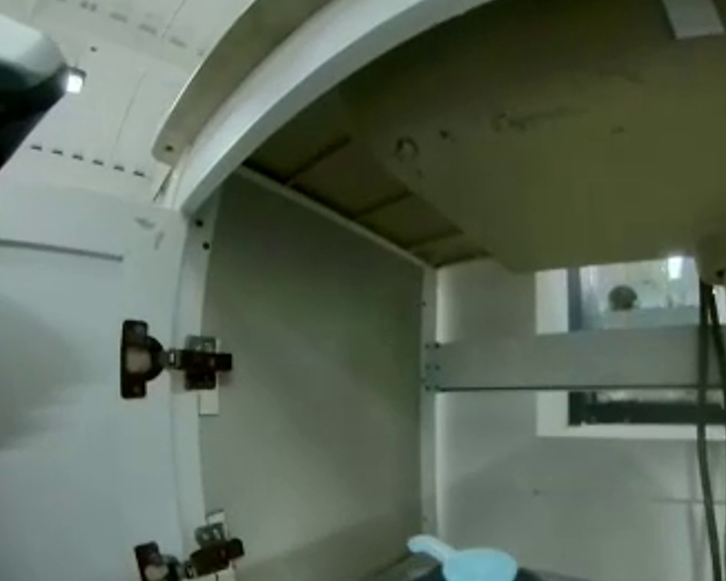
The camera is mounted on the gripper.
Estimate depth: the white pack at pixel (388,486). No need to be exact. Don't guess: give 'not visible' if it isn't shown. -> not visible
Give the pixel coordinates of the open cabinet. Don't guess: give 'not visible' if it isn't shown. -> (315,412)
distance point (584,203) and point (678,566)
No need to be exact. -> 512 mm
